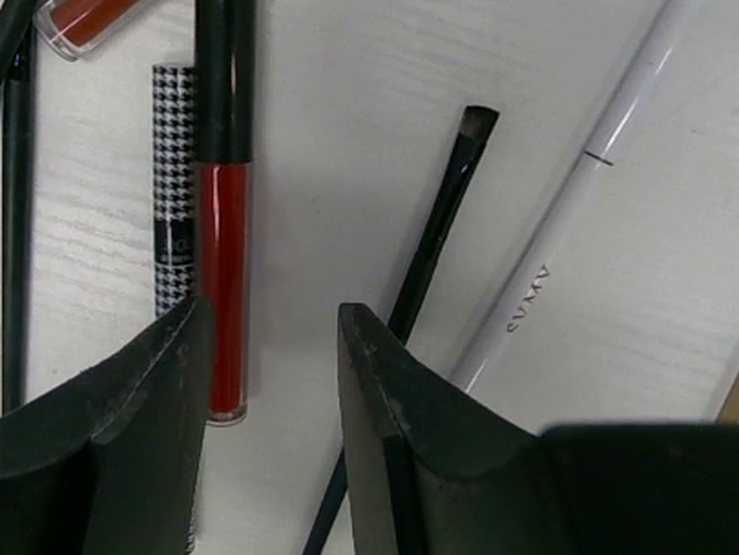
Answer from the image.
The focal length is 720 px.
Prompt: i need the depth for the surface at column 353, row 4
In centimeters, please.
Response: 15.3 centimeters

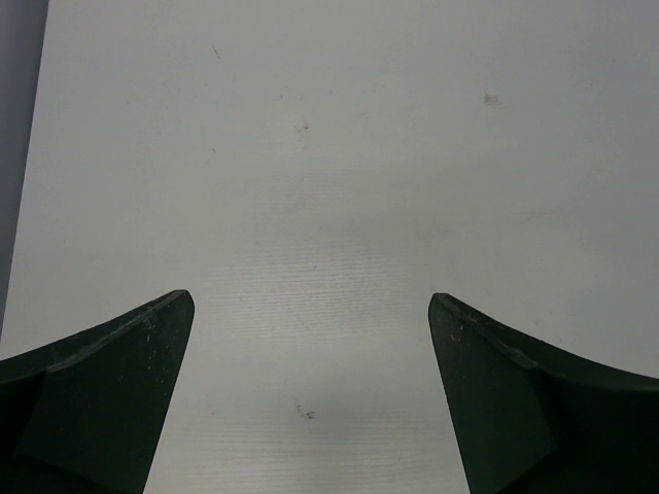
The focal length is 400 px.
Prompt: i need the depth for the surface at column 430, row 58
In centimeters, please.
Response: 42.2 centimeters

